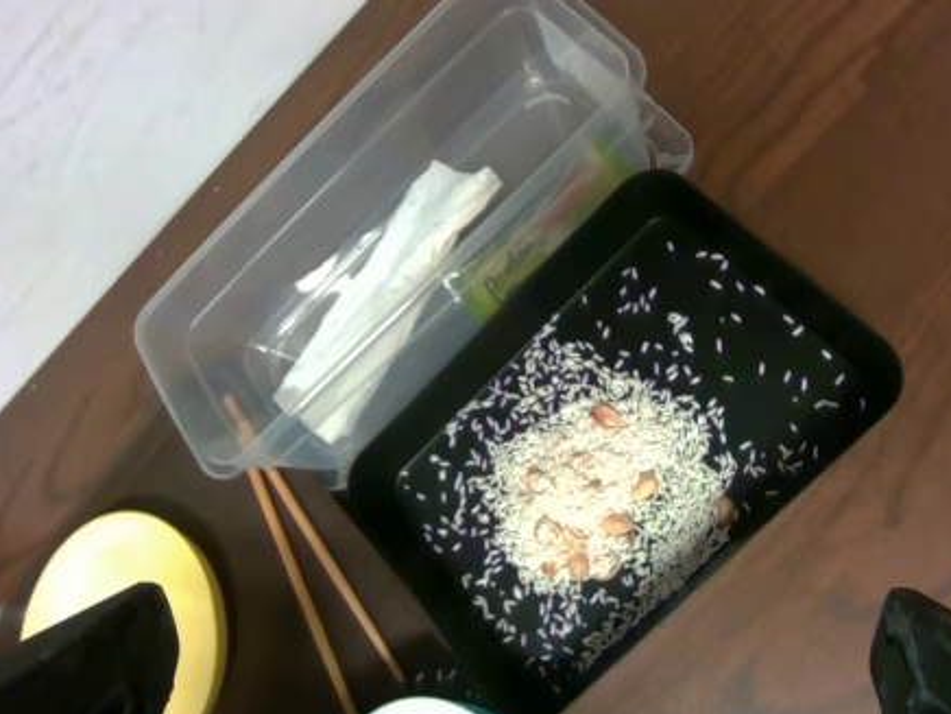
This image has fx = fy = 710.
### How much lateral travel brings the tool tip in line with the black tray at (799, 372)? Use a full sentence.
With respect to the gripper tips, the lateral displacement of the black tray at (799, 372) is 15.2 cm right.

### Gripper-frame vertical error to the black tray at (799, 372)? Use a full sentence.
The up/down offset of the black tray at (799, 372) from the tool axis, in the end effector's frame, is 7.9 cm down.

